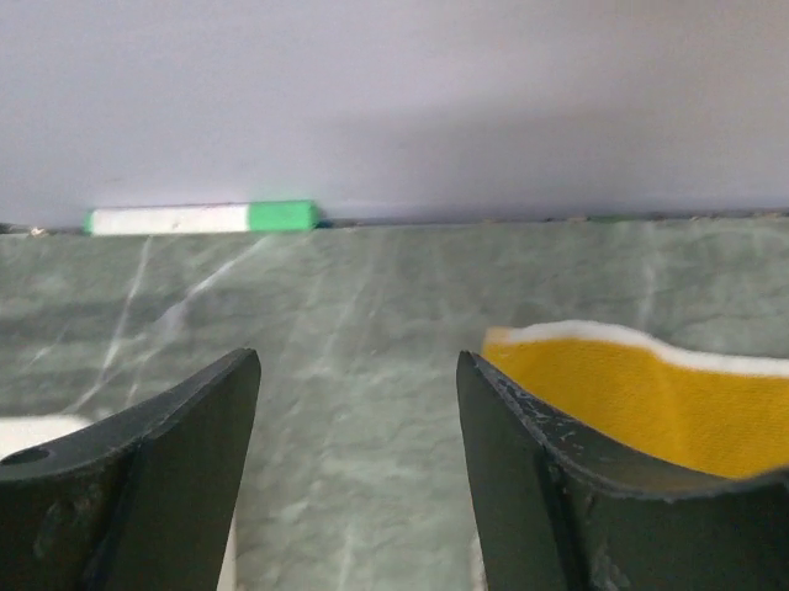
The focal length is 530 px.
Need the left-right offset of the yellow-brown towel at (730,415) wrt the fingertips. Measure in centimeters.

right: 12.8 cm

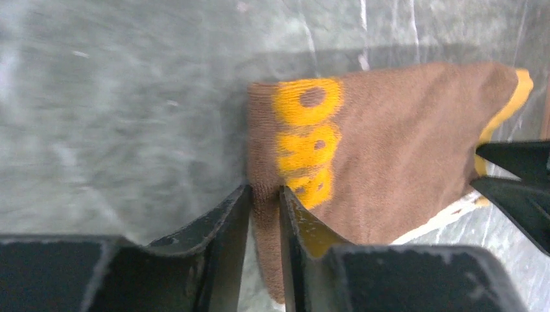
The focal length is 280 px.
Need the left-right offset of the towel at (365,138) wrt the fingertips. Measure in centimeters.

right: 6.3 cm

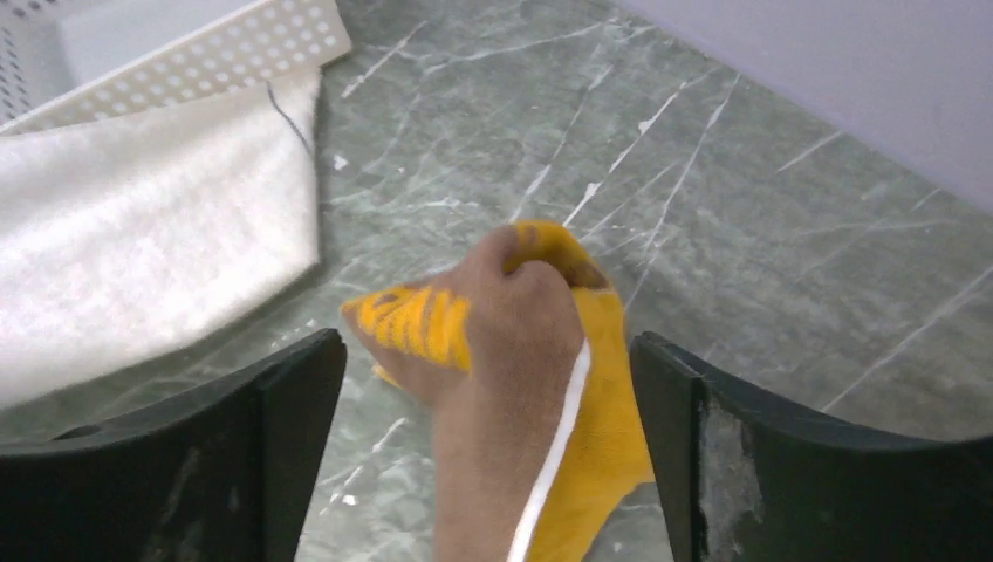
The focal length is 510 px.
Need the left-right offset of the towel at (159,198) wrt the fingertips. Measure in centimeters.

left: 26.6 cm

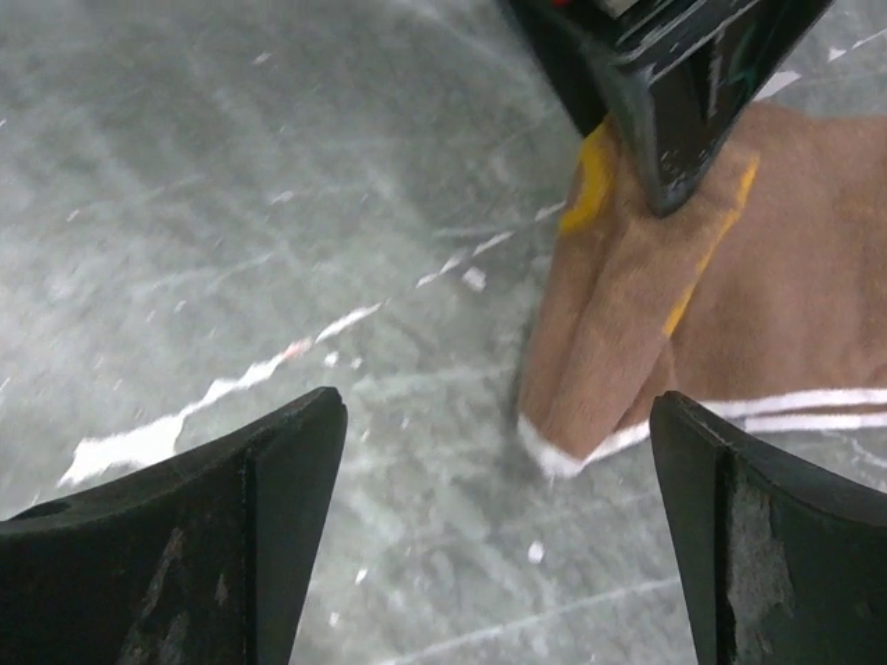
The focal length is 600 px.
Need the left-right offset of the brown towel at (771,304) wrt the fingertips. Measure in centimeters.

right: 11.1 cm

